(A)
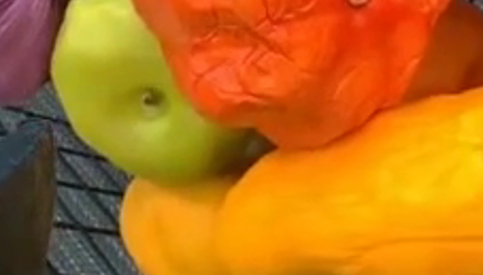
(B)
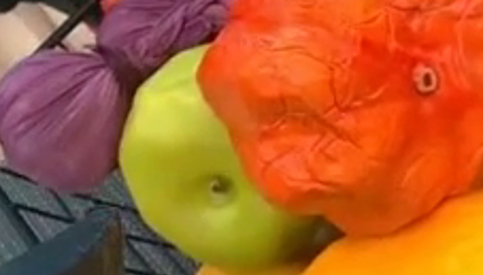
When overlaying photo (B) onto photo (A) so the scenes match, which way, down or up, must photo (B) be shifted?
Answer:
Up.
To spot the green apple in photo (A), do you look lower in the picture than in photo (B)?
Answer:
No.
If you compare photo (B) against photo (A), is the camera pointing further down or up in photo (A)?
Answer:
Down.
